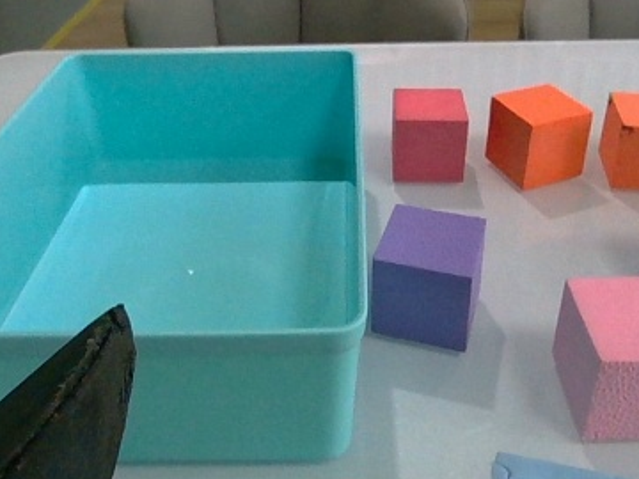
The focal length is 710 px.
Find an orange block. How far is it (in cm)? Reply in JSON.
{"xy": [538, 126], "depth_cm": 54.5}
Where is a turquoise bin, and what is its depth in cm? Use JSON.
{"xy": [180, 185], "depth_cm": 58.8}
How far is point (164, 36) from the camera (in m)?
0.979
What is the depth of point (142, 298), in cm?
47.2
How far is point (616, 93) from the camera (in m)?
0.587
